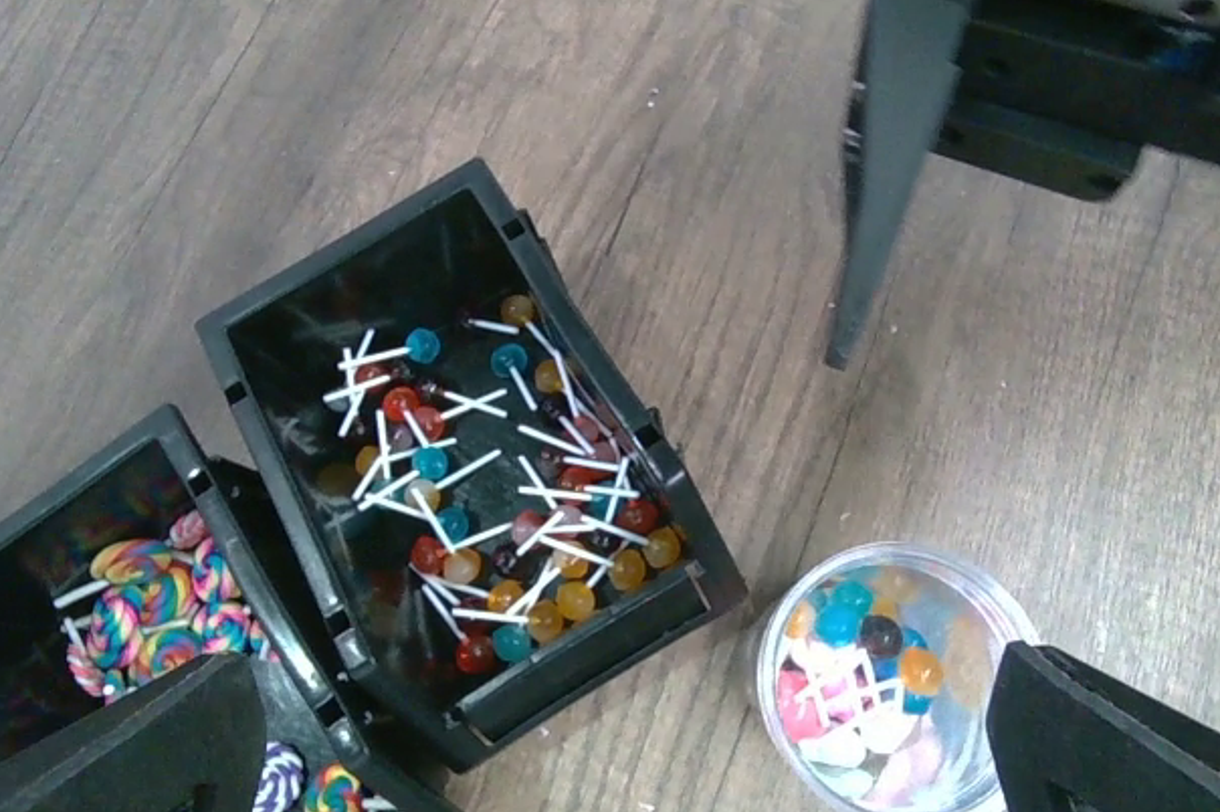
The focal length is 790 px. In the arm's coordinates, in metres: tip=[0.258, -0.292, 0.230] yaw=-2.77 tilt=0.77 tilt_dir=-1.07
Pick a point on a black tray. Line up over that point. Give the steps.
Black tray: at (455, 247)
Where the gripper would land: (696, 688)
Error right in the image: about -0.086 m
Error up in the image: about 0.162 m
Image right, in the arm's axes = (cos(yaw), sin(yaw)) = (cos(-2.77), sin(-2.77)) = (-0.932, -0.363)
Image up, in the arm's axes = (-sin(yaw), cos(yaw)) = (0.363, -0.932)
Move = error right * image right + error up * image up = -0.086 * (-0.932, -0.363) + 0.162 * (0.363, -0.932) = (0.139, -0.120) m
New position = tip + move = (0.258, -0.292) + (0.139, -0.120) = (0.397, -0.412) m
Distance to move = sqrt(0.139^2 + (-0.120)^2) = 0.184 m
Lined up before moving (within 0.02 m)? 0.184 >= 0.02, so no
